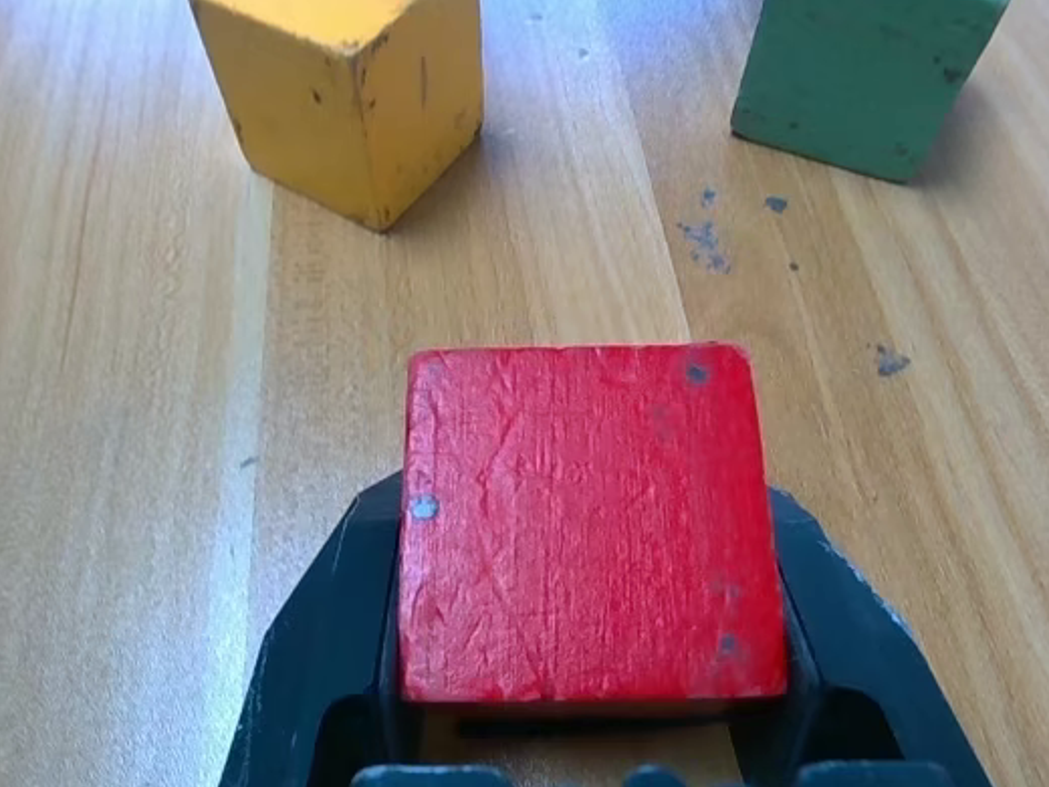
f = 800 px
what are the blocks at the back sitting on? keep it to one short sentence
they're sitting on a wooden surface.
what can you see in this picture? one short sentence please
there are red, yellow and green blocks, a dark gripper and a wooden surface.
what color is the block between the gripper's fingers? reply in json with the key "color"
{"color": "red"}
The red block at 584,521 width, in centimeters?
Roughly 3.7 cm
